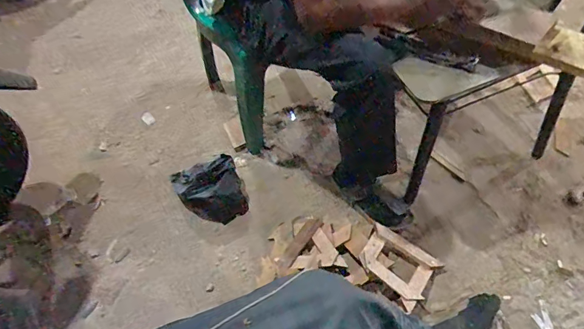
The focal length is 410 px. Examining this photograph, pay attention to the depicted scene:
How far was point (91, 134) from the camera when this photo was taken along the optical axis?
1421 millimetres

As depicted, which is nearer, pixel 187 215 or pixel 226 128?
pixel 187 215

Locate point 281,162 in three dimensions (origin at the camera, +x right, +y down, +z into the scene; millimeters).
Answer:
(-33, -5, 1275)

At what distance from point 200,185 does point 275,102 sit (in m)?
0.414

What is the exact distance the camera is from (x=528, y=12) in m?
0.847

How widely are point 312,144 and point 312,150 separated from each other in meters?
0.023

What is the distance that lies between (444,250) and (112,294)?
861 millimetres

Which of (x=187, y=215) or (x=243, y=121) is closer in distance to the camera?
(x=187, y=215)

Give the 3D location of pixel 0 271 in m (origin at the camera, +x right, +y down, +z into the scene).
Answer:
(-0.760, 0.278, 1.075)

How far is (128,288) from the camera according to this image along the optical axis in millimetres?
1067

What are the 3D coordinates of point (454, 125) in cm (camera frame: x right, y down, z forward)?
(49.9, -11.8, 126.4)

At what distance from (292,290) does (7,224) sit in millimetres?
985

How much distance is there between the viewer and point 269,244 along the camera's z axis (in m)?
1.096

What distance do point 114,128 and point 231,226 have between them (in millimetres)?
599

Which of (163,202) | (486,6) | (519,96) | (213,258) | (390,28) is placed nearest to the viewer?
(486,6)

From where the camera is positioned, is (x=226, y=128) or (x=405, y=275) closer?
(x=405, y=275)

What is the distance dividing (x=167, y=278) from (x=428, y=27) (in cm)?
88.6

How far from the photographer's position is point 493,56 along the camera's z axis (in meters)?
0.832

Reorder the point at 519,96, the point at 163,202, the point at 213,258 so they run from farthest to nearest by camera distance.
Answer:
1. the point at 519,96
2. the point at 163,202
3. the point at 213,258

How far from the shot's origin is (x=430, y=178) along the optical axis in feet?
3.869

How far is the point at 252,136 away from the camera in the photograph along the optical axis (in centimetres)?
133.7

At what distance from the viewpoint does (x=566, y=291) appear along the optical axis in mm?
986

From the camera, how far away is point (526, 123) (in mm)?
1270
